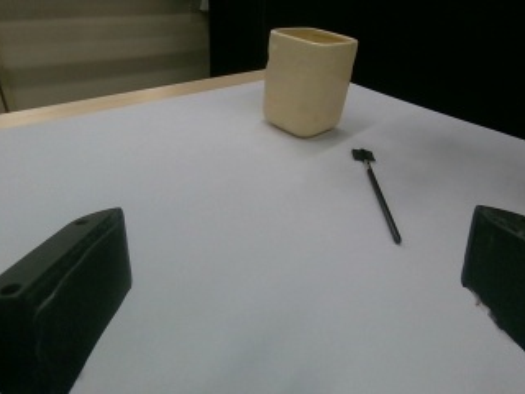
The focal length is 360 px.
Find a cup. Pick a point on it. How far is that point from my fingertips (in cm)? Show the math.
Where the fingertips would meet: pixel (293, 217), depth ≈ 11.2 cm
Cup: pixel (312, 53), depth ≈ 37.1 cm
Ahead = object depth - fingertip depth = 37.1 - 11.2 = 25.9 cm
Right of the fingertips ≈ 4.5 cm
Down from the fingertips ≈ -15.7 cm
Distance = √(ahead² + right² + down²) = √(25.9² + 4.5² + (-15.7)²) = 30.6 cm
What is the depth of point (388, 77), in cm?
91.4
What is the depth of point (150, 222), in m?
0.276
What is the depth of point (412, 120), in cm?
52.2
